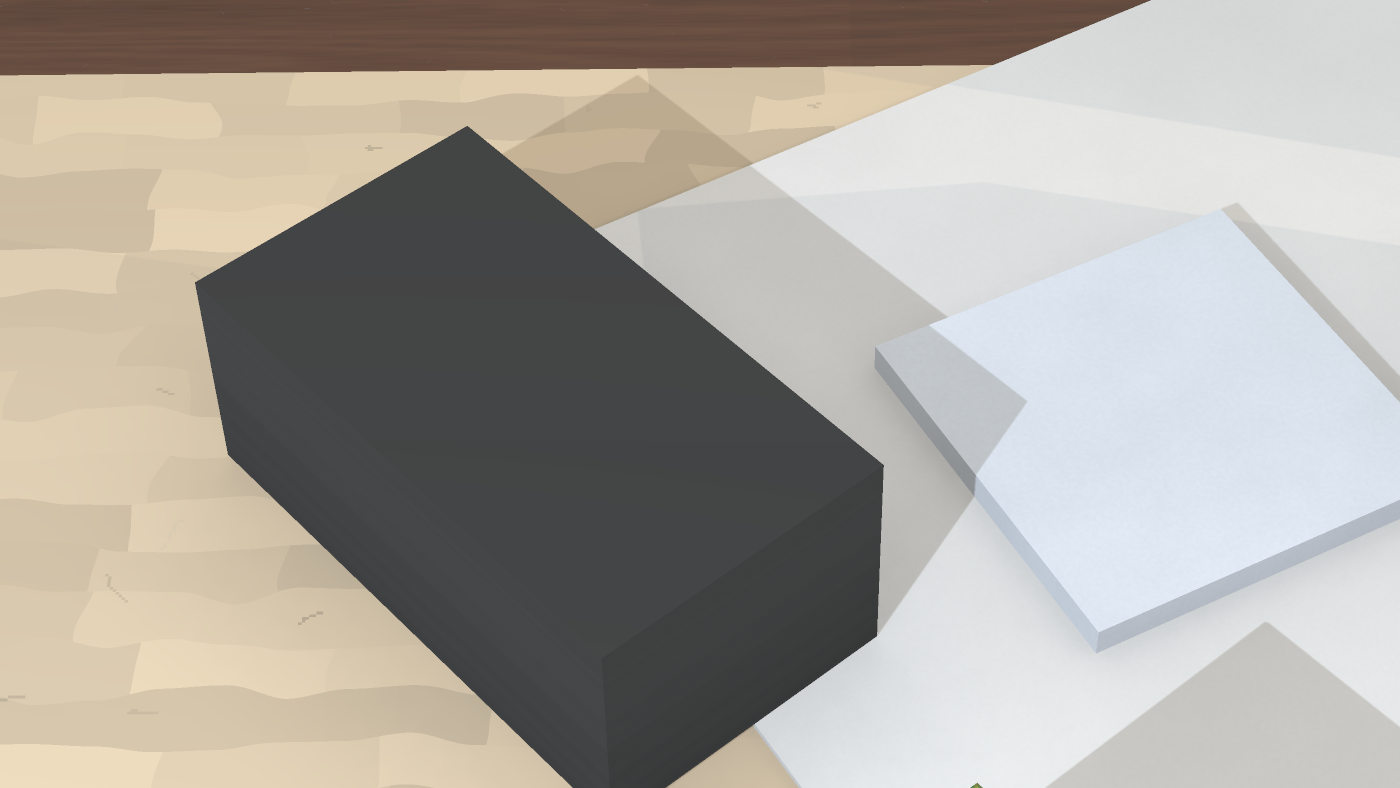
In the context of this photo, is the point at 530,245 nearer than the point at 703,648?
No

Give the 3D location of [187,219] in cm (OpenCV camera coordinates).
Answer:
(-10.1, -3.4, 61.5)

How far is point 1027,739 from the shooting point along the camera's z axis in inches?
20.65

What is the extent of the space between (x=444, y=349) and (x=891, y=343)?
9.5cm

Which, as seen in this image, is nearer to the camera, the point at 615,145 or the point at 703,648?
the point at 703,648

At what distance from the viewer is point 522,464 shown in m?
0.51

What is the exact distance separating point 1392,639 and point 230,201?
240 millimetres

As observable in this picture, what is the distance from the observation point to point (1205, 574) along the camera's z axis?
54.1 centimetres

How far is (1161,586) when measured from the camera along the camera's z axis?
0.54 meters

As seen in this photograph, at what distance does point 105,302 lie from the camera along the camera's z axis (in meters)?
0.60

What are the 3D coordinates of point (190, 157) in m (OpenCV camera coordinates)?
(-0.102, -0.047, 0.627)

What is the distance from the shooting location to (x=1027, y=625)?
0.54 metres

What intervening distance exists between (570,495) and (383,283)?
0.194ft

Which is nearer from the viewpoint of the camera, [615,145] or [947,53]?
[615,145]

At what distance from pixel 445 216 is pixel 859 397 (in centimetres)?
8.6

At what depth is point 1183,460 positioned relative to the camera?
558mm

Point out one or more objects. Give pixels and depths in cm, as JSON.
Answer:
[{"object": "block", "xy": [546, 464], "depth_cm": 50.9}]

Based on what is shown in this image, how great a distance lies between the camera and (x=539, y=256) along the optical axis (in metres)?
0.54
